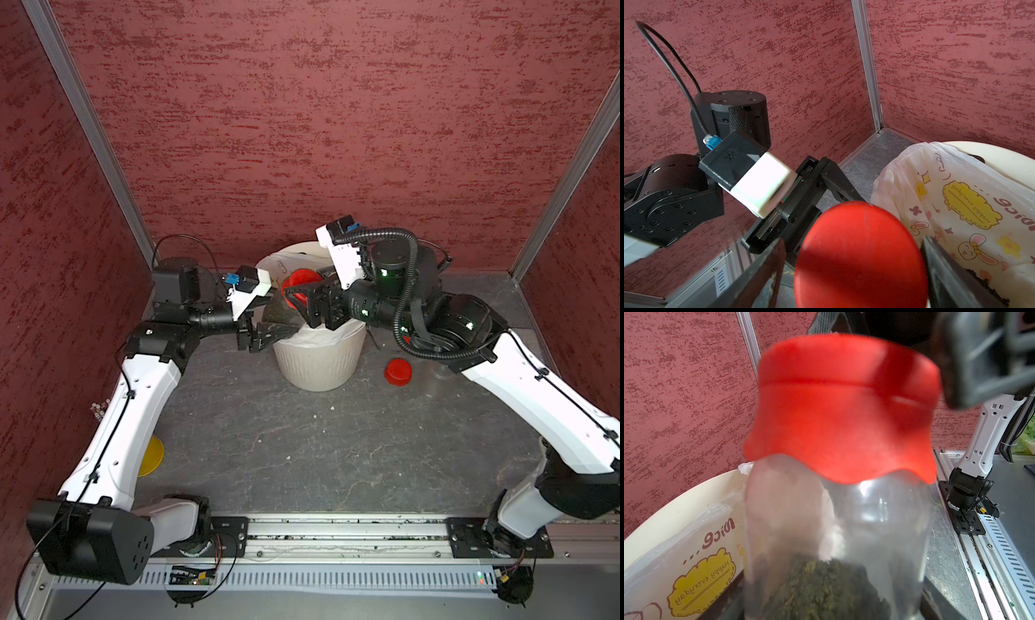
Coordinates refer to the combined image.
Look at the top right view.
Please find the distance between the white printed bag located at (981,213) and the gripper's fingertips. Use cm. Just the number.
33.9
